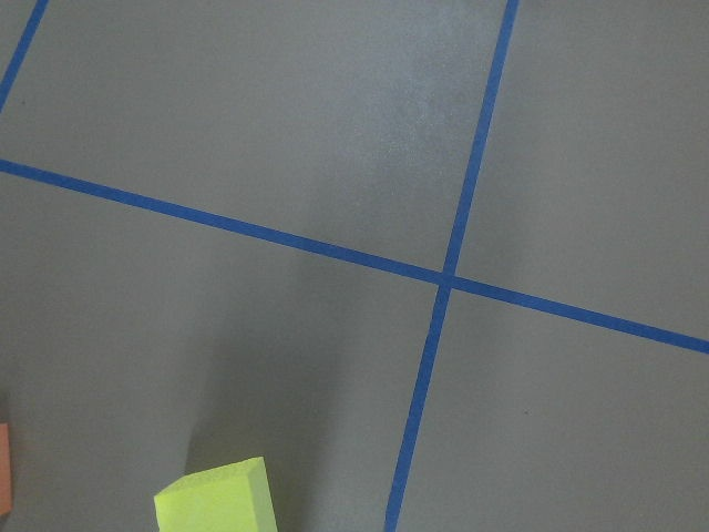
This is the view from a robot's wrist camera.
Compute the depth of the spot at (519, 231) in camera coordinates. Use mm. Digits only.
413
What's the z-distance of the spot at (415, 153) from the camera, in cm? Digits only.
42.5
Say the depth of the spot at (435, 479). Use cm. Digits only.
37.9
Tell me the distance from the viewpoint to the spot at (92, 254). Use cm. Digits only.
40.8
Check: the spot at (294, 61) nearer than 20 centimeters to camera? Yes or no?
no
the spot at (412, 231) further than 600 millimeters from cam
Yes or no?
no
